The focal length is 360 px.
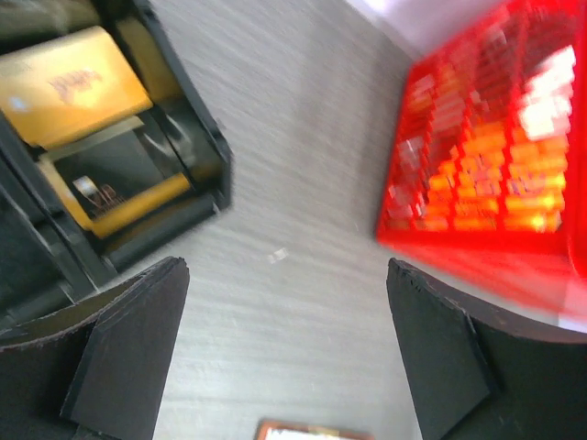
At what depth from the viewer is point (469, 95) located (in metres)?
0.373

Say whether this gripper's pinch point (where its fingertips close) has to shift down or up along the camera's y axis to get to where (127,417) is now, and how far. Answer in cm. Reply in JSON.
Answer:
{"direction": "down", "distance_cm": 3.3}

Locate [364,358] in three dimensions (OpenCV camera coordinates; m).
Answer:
(0.083, 0.162, 0.424)

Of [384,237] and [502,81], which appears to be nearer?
[502,81]

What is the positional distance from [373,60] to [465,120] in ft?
0.528

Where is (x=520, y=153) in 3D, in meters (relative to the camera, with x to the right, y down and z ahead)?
(0.188, -0.057, 0.297)

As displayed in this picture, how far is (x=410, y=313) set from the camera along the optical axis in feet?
0.390

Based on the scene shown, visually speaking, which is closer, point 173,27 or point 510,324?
point 510,324

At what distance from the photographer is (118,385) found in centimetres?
8.9

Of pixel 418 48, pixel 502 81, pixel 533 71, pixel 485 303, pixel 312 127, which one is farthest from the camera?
pixel 418 48

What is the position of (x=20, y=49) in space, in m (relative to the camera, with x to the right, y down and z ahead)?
(-0.185, -0.117, 0.240)

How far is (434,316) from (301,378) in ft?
1.011

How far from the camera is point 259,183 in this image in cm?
36.0

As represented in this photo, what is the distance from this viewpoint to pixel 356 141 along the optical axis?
1.436ft

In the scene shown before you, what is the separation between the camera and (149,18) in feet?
0.769

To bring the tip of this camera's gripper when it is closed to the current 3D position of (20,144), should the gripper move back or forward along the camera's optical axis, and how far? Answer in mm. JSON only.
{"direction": "forward", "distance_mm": 42}

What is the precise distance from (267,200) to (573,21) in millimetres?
300

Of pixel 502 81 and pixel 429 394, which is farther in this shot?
pixel 502 81

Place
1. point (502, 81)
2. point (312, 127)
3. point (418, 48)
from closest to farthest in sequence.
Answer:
point (502, 81), point (312, 127), point (418, 48)

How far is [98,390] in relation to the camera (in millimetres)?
80

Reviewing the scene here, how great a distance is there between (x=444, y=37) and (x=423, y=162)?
0.221 m

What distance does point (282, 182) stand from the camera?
0.376 meters

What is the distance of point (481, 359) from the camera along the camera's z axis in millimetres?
75

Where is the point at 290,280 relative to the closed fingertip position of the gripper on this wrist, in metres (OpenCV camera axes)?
(-0.001, 0.042, 0.225)

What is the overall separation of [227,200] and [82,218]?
108 mm

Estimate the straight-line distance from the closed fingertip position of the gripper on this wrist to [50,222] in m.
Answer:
0.141

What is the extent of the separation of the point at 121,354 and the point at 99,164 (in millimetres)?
225
